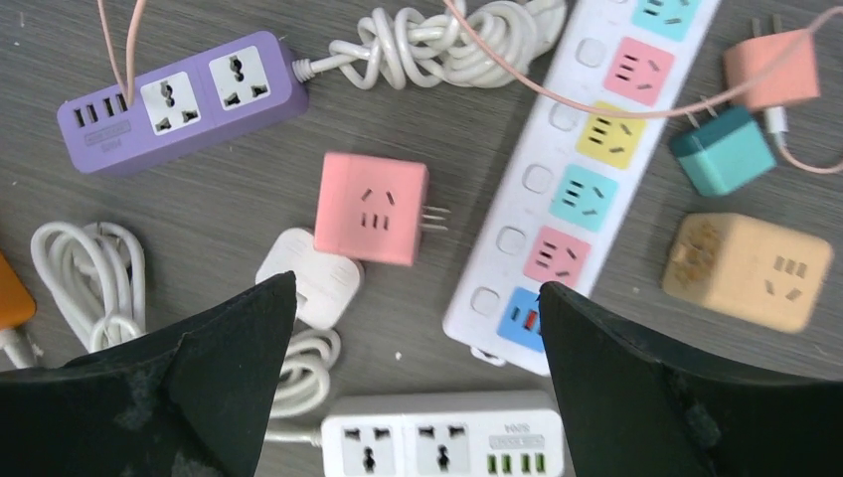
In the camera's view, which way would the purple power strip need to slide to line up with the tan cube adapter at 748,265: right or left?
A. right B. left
A
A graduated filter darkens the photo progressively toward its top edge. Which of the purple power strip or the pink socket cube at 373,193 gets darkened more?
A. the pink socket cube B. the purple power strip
B
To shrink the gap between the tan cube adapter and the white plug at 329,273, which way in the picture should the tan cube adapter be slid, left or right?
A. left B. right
A
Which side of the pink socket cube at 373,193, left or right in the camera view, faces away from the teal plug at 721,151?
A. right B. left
B
